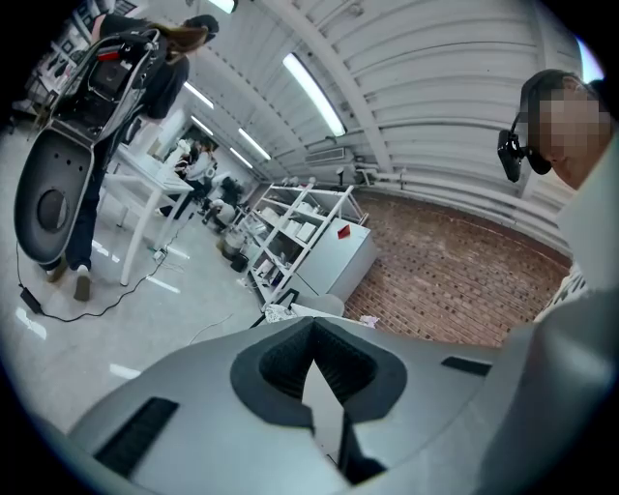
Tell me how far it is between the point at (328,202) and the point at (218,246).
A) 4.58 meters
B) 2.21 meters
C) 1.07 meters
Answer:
B)
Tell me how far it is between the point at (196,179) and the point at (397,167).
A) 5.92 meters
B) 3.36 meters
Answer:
B)
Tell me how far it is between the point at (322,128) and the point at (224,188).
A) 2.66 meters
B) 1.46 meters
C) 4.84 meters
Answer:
C)
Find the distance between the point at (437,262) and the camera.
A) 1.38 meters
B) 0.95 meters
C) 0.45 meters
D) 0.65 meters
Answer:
A)
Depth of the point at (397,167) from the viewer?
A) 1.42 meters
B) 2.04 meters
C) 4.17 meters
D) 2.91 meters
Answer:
B)
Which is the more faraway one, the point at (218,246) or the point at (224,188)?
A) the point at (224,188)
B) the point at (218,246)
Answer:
A)
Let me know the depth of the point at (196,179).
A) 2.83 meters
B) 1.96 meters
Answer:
B)
